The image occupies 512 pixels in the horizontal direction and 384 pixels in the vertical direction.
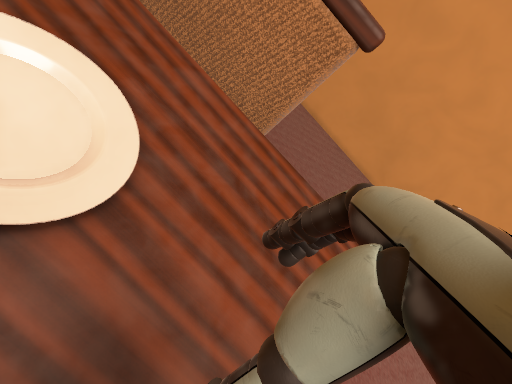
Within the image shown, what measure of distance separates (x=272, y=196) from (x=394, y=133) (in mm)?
2432

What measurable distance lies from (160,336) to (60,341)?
0.087 metres

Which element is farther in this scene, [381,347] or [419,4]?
[419,4]

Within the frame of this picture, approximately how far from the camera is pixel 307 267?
1.694 feet

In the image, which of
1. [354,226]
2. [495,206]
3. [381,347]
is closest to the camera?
[381,347]

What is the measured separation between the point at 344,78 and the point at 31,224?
2.635 metres

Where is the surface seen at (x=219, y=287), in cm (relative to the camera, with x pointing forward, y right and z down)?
(38.8, -4.4, 11.5)

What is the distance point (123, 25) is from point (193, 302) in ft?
1.467

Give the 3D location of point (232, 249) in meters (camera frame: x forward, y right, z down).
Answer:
(0.432, -0.032, 0.077)

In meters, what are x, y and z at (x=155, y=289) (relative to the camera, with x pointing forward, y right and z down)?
(0.335, -0.105, 0.101)

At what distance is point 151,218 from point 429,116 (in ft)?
8.705

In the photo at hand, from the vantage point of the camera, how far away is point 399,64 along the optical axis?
94.15 inches

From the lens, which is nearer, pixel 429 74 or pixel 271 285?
pixel 271 285

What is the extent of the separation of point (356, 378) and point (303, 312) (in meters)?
1.780

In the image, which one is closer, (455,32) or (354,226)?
(354,226)

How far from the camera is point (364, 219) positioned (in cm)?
9.5

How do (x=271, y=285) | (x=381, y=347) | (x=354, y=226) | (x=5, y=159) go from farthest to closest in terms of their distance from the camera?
1. (x=271, y=285)
2. (x=5, y=159)
3. (x=354, y=226)
4. (x=381, y=347)

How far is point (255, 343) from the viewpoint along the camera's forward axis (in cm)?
38.1

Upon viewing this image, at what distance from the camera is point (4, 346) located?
0.783ft

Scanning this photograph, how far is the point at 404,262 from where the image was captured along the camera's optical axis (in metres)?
0.072

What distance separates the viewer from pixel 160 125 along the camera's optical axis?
460 millimetres

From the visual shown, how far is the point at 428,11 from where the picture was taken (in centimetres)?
217.2

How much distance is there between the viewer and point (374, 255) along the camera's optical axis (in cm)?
7.6
